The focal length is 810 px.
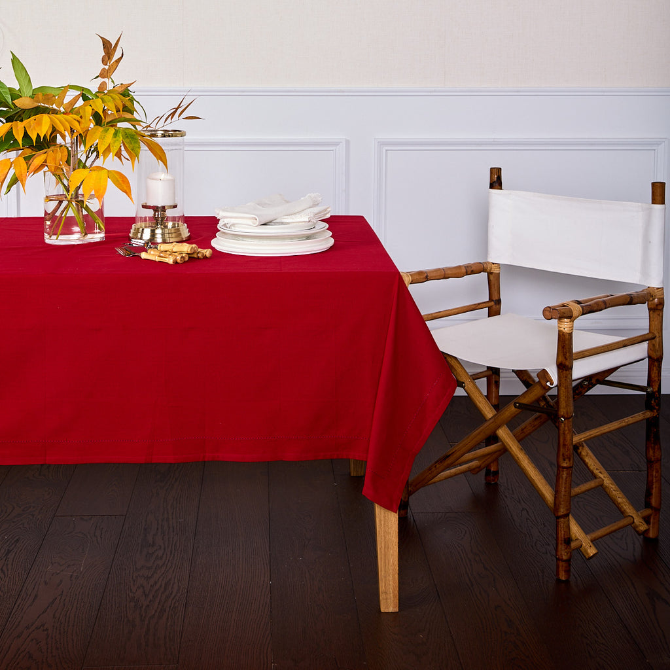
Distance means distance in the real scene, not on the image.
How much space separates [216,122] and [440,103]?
2.75 feet

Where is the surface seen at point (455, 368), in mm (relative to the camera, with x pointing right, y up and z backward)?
(311, -86, -2102)

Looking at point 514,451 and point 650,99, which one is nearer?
point 514,451

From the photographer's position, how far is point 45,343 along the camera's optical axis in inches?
64.3

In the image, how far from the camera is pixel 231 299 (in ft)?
5.39

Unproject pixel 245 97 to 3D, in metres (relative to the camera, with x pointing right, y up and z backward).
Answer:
(-0.33, 0.88, -3.00)

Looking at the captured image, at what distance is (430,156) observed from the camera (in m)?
3.10

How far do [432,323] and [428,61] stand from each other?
3.48ft

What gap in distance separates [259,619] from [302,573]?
21cm

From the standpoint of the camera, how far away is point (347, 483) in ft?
8.03

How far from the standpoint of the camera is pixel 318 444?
1.72m

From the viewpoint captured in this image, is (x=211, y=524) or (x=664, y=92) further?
(x=664, y=92)

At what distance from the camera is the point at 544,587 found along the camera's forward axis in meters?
1.91

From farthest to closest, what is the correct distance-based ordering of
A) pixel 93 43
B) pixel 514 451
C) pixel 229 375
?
pixel 93 43, pixel 514 451, pixel 229 375

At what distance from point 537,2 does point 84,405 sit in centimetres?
228

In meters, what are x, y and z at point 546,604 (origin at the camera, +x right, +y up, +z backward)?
(0.48, -0.61, -1.85)

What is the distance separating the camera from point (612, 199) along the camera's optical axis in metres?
3.16

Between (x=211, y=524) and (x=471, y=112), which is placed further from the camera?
(x=471, y=112)

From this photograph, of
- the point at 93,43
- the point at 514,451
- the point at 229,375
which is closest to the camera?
the point at 229,375

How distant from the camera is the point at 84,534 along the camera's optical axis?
214 centimetres

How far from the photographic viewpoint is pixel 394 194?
312 centimetres

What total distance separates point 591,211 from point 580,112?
1057 millimetres

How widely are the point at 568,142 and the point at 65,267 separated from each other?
2103 millimetres
